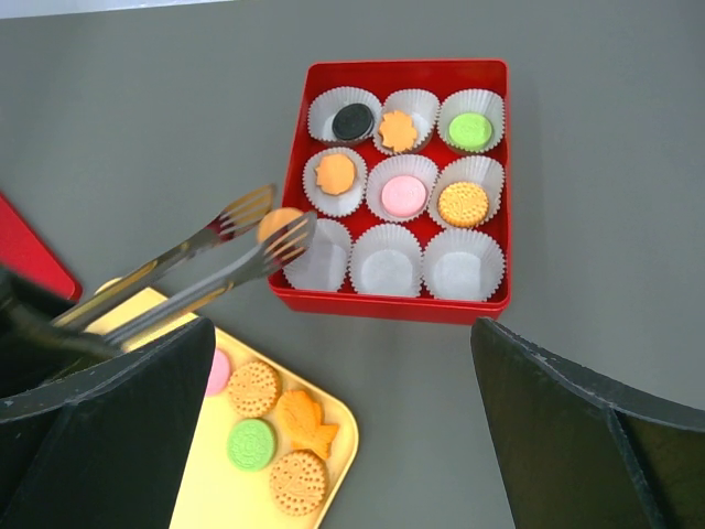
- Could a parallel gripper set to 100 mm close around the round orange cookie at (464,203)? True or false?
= True.
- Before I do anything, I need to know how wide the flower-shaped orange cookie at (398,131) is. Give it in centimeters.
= 3.5
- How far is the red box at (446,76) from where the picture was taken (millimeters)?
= 439
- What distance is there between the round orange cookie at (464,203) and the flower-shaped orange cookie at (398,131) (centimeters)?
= 10.5
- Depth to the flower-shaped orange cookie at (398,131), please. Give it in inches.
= 17.5
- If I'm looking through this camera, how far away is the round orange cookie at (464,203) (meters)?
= 0.410
